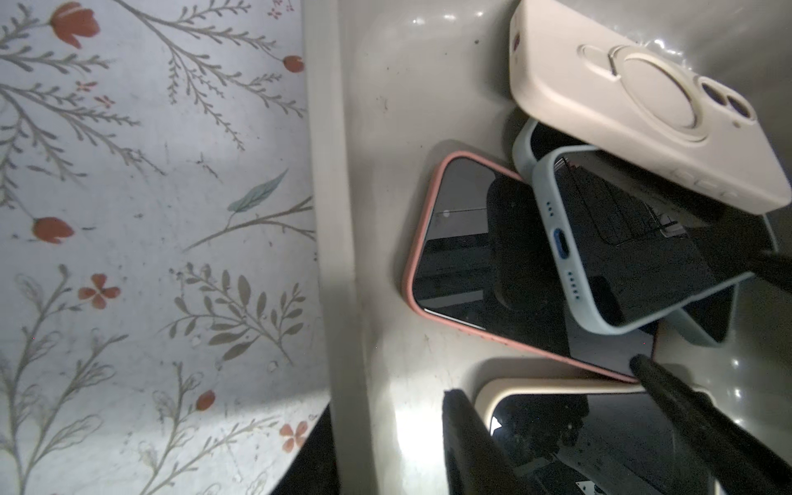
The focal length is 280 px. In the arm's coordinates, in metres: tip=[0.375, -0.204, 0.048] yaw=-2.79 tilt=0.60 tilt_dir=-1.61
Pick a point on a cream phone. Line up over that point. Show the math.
Cream phone: at (621, 99)
Spot straight below the gripper: (380, 375)
Gap right in the image ≈ 0.098 m
Gap up in the image ≈ 0.111 m
Image right, in the arm's axes = (cos(yaw), sin(yaw)) = (cos(-2.79), sin(-2.79)) = (-0.939, -0.344)
Image up, in the arm's axes = (-sin(yaw), cos(yaw)) = (0.344, -0.939)
Move = gap right × image right + gap up × image up = 0.098 × (-0.939, -0.344) + 0.111 × (0.344, -0.939) = (-0.054, -0.138) m
Goal = tip + move = (0.375, -0.204) + (-0.054, -0.138) = (0.321, -0.342) m
Length of the move = √((-0.054)² + (-0.138)²) = 0.148 m
Lined up before moving (within 0.02 m)? 0.148 ≥ 0.02, so no
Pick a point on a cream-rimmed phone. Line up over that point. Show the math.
Cream-rimmed phone: at (600, 429)
Spot straight below the gripper: (380, 375)
Gap right in the image ≈ 0.108 m
Gap up in the image ≈ -0.031 m
Image right, in the arm's axes = (cos(yaw), sin(yaw)) = (cos(-2.79), sin(-2.79)) = (-0.939, -0.344)
Image up, in the arm's axes = (-sin(yaw), cos(yaw)) = (0.344, -0.939)
Move = gap right × image right + gap up × image up = 0.108 × (-0.939, -0.344) + (-0.031) × (0.344, -0.939) = (-0.112, -0.008) m
Goal = tip + move = (0.375, -0.204) + (-0.112, -0.008) = (0.263, -0.212) m
Length of the move = √((-0.112)² + (-0.008)²) = 0.112 m
Lined up before moving (within 0.02 m)? 0.112 ≥ 0.02, so no
